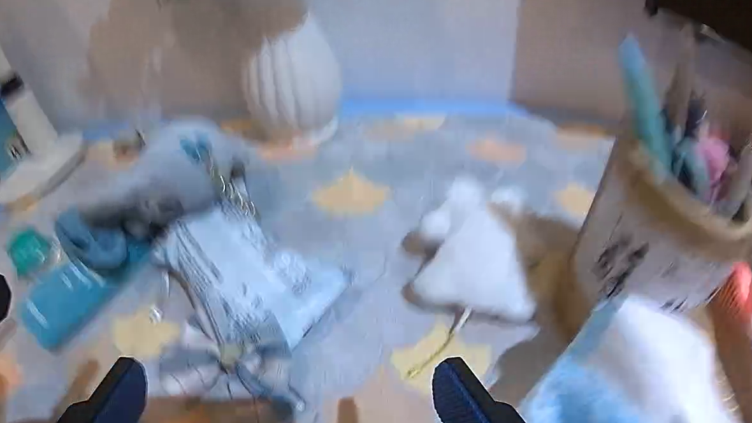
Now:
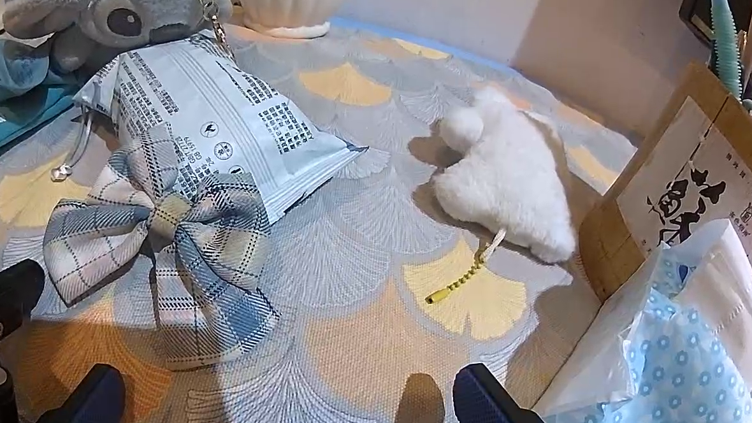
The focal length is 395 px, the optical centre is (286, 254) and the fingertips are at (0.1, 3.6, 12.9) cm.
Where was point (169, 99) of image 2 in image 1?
[215, 269]
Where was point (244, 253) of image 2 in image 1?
[277, 372]
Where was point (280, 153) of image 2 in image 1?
[295, 296]
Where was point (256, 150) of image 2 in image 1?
[278, 298]
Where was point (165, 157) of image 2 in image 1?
[220, 316]
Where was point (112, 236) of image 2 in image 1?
[200, 369]
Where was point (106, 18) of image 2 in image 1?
[156, 205]
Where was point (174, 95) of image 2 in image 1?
[217, 265]
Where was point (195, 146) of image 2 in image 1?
[238, 304]
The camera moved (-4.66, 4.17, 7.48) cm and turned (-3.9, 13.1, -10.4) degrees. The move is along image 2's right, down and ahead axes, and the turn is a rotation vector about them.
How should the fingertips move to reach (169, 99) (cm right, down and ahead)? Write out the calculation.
Same point in image 1: (215, 269)
Lens distortion: too large to triangulate
Depth by eye ≈ 14.0 cm
Right of the camera ≈ -4.5 cm
Down from the camera ≈ -6.0 cm
From the fingertips = (right, down, depth) - fingertips = (-4.5, -6.0, 14.0) - (0.1, 3.6, 12.9) = (-4.6, -9.6, 1.1) cm
Between the fingers? no
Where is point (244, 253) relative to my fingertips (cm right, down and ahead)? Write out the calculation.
Same point in image 1: (277, 372)
Lens distortion: small
Without the rotation = (277, 372) rotated by (3.9, -13.1, 10.4) degrees = (166, 335)
Parallax in y = 335 - 253 = 82 px
Pixels from centre = 335 - 254 = 81 px
Depth = (focal length × move down - pixels from centre × move ahead) / parallax = (395 × 4.17 - 81 × 7.48) / 82 = (1647.15 - 605.88) / 82 = 1041.27 / 82 = 12.7 cm
Right of the camera = (x - centre x) × depth / focal length = (244 - 286) × 12.7 / 395 = -1.4 cm
Down from the camera = (y - centre y) × depth / focal length = (253 - 254) × 12.7 / 395 = 0.0 cm
From the fingertips = (right, down, depth) - fingertips = (-1.4, 0.0, 12.7) - (0.1, 3.6, 12.9) = (-1.5, -3.6, -0.2) cm
Between the fingers? no
